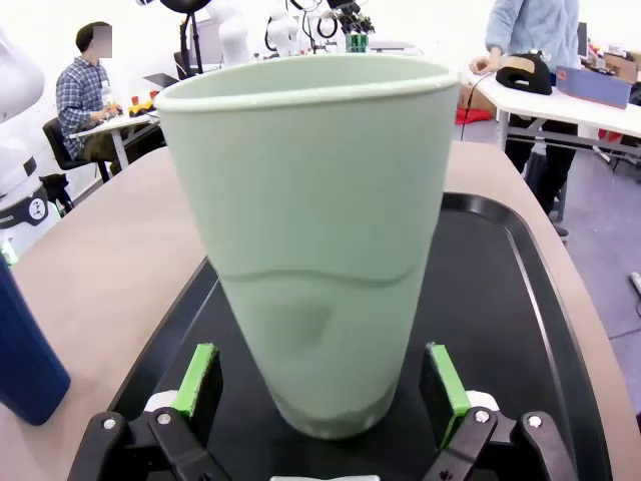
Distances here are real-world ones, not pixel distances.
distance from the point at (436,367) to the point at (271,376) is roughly 2.6 inches
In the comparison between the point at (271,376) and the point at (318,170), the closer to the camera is the point at (318,170).
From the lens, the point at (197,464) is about 2.9 inches away.
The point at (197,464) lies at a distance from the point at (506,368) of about 7.1 inches.
